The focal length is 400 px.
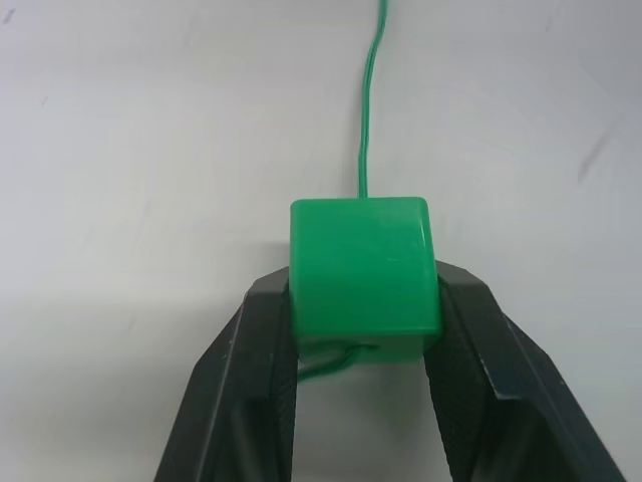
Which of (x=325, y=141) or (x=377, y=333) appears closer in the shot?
(x=377, y=333)

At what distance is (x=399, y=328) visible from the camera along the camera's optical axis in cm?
7.2

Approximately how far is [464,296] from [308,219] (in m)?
0.034

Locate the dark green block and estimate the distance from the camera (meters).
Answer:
(362, 263), 0.077 meters

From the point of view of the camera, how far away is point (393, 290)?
0.074 meters

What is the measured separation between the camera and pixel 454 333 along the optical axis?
67 millimetres

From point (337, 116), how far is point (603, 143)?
0.276ft

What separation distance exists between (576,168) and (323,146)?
78 millimetres

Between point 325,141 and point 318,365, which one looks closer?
point 318,365

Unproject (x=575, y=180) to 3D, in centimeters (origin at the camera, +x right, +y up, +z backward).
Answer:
(7.7, 1.8, -11.8)

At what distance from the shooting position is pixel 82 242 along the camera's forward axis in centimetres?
12.0

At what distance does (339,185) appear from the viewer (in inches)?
4.68

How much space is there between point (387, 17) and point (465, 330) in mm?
120

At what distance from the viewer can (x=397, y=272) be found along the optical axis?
0.076 m

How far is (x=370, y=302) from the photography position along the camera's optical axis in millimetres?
74

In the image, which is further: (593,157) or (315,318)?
(593,157)

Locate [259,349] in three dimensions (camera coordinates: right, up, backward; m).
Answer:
(-0.010, -0.018, -0.063)

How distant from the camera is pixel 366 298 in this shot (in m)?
0.074
